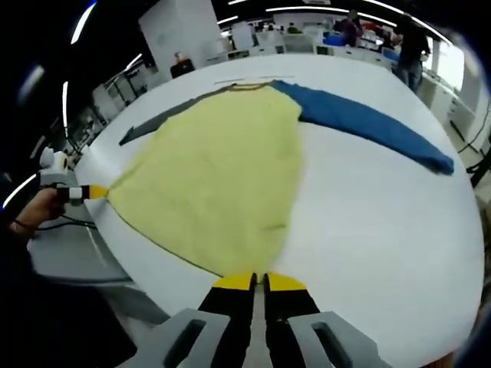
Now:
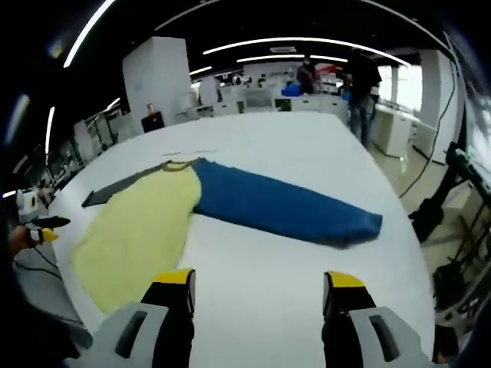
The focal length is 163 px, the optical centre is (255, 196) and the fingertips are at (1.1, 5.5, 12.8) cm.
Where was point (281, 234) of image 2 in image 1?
[390, 148]
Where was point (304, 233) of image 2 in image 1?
[406, 152]
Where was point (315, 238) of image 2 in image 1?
[414, 158]
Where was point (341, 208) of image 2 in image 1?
[425, 141]
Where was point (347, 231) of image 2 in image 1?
[434, 157]
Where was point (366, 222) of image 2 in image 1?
[444, 157]
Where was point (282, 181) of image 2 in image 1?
[373, 108]
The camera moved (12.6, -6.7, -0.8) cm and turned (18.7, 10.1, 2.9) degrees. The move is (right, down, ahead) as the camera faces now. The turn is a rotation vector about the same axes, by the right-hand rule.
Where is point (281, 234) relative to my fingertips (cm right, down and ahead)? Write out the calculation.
Same point in image 1: (390, 148)
Lens distortion: too large to triangulate
Estimated depth ≈ 21.5 cm
Right of the camera ≈ 3.6 cm
Down from the camera ≈ 5.1 cm
From the fingertips = (right, down, depth) - fingertips = (3.6, 5.1, 21.5) - (1.1, 5.5, 12.8) = (2.5, -0.4, 8.7) cm
Would the fingertips close on that exact spot? no
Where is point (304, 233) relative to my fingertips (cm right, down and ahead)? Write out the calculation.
Same point in image 1: (406, 152)
Lens distortion: too large to triangulate
Estimated depth ≈ 20.8 cm
Right of the camera ≈ 6.7 cm
Down from the camera ≈ 4.9 cm
From the fingertips = (right, down, depth) - fingertips = (6.7, 4.9, 20.8) - (1.1, 5.5, 12.8) = (5.6, -0.6, 8.0) cm
Would the fingertips close on that exact spot? no
